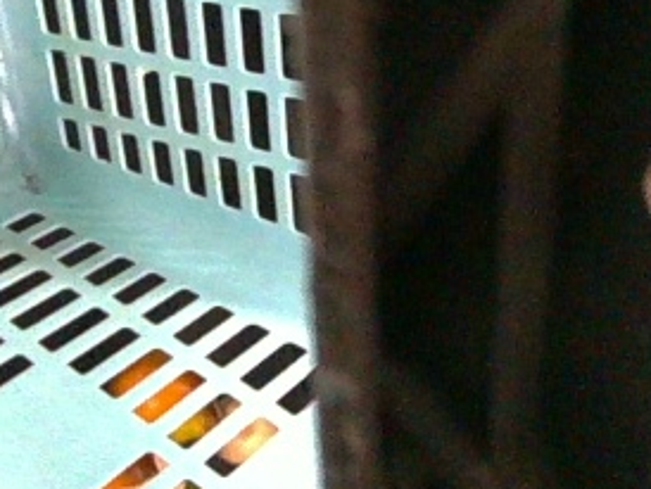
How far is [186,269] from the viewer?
0.33 m

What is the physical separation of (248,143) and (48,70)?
0.09 meters

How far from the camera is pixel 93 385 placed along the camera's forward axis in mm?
295

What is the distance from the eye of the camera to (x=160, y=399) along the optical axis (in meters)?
0.29

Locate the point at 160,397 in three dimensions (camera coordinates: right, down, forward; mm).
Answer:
(-49, 45, 295)

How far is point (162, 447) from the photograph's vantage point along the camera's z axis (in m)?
0.28

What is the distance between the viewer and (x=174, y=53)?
312 millimetres

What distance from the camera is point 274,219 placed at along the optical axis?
320mm

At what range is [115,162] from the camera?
1.143 ft

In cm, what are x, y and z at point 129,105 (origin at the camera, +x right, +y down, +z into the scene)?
(-6.9, -4.9, 33.3)

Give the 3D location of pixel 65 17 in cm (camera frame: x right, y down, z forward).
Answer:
(-9.1, -8.0, 33.1)

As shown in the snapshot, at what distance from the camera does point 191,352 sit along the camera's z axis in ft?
1.01

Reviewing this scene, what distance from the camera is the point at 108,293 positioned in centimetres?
32.9
